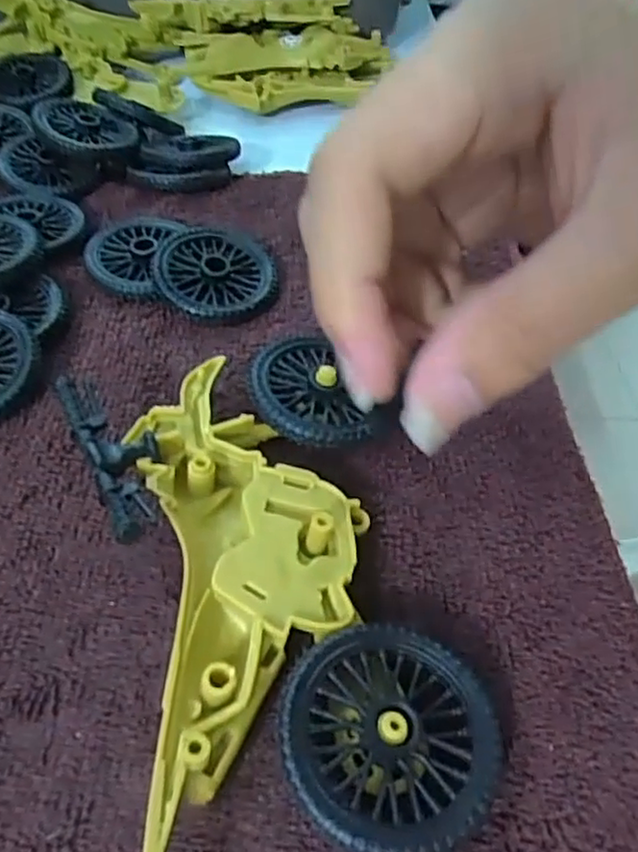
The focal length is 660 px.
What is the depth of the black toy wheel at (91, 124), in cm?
25.3
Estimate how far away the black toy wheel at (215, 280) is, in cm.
20.8
